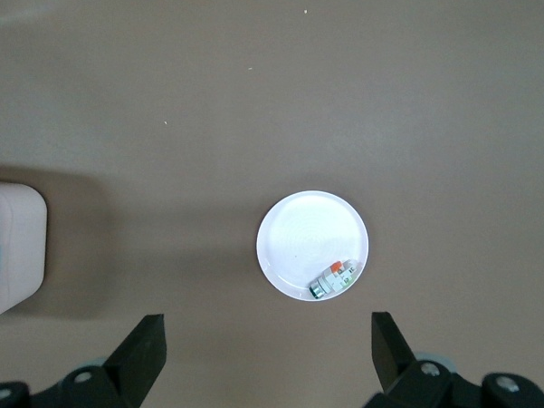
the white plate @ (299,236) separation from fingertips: 427 mm
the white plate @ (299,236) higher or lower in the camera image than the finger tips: higher
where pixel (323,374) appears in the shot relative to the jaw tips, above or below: below
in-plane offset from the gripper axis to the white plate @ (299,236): 27 mm right, 64 mm down
